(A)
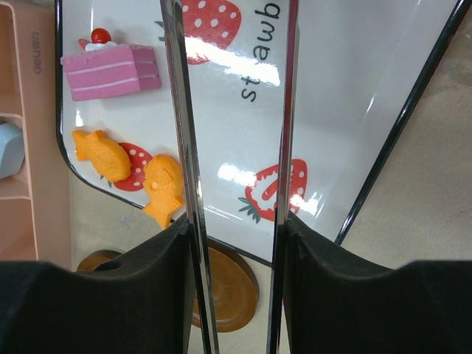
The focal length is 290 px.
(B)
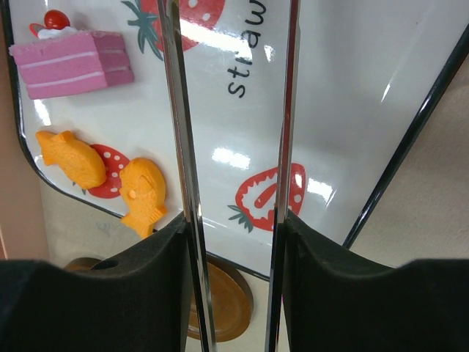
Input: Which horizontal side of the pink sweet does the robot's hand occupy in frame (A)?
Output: right
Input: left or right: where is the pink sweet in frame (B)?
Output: left
